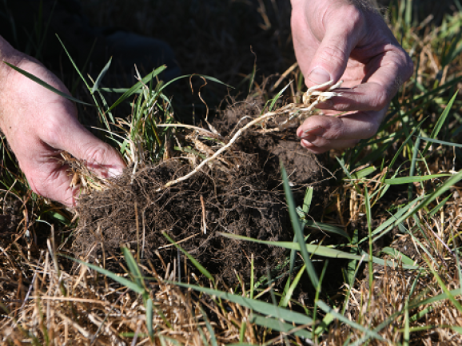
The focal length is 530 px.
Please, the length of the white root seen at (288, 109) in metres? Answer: 0.183 m
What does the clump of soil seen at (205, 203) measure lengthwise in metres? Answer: 0.214 m
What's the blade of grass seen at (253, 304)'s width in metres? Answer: 0.007 m
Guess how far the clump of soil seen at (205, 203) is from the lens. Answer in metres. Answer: 0.435 m
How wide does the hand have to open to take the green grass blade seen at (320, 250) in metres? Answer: 0.008 m
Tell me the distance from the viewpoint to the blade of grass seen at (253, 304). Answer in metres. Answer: 0.381 m
